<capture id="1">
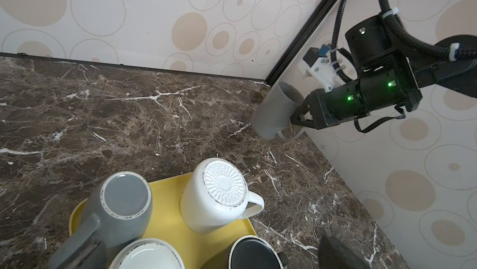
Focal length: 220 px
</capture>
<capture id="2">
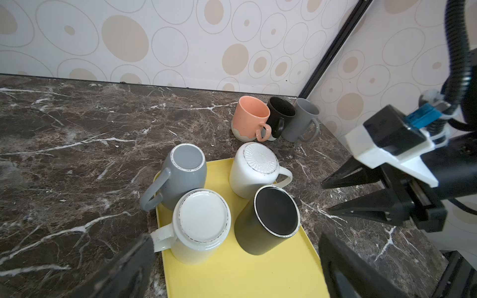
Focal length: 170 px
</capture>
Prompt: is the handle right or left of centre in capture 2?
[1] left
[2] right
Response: 1

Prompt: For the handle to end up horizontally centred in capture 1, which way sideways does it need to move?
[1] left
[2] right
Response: 2

